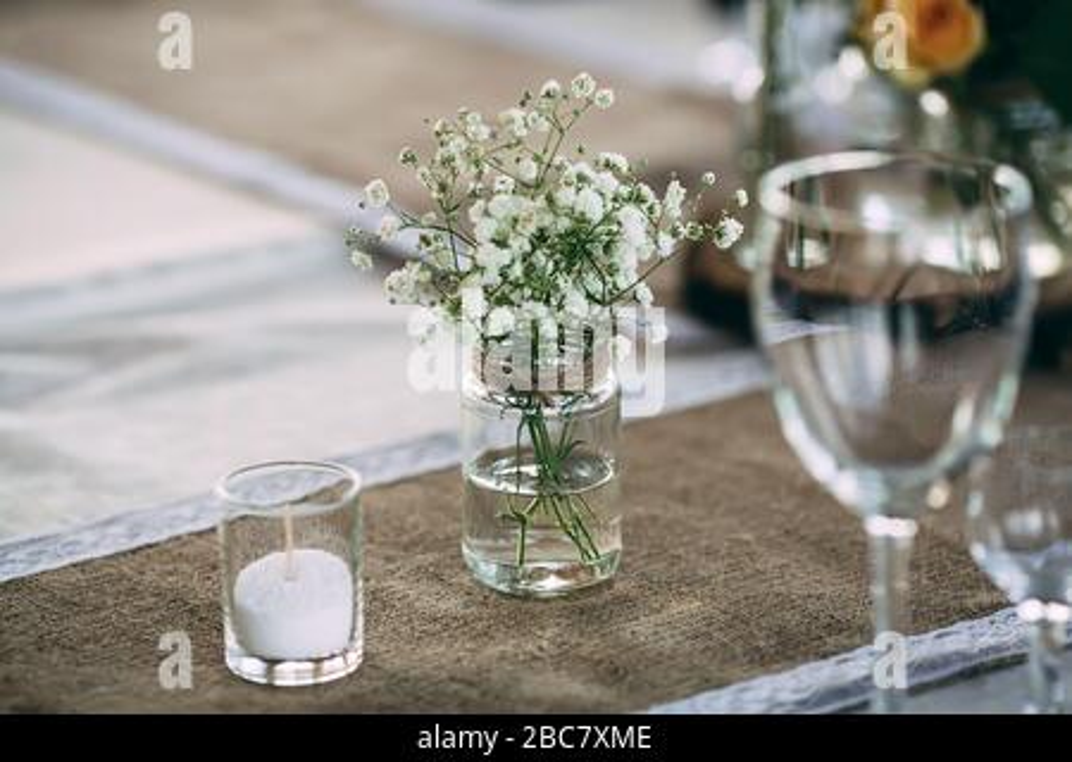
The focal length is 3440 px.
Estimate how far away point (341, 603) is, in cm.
121.7
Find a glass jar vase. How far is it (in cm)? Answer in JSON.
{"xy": [541, 465], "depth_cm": 128.7}
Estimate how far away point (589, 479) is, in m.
1.288
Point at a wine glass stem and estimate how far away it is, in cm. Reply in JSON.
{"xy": [889, 610], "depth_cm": 114.5}
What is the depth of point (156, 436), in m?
1.521
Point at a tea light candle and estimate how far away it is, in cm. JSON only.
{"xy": [294, 606], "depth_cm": 120.8}
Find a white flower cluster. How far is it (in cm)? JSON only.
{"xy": [537, 217], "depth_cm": 122.4}
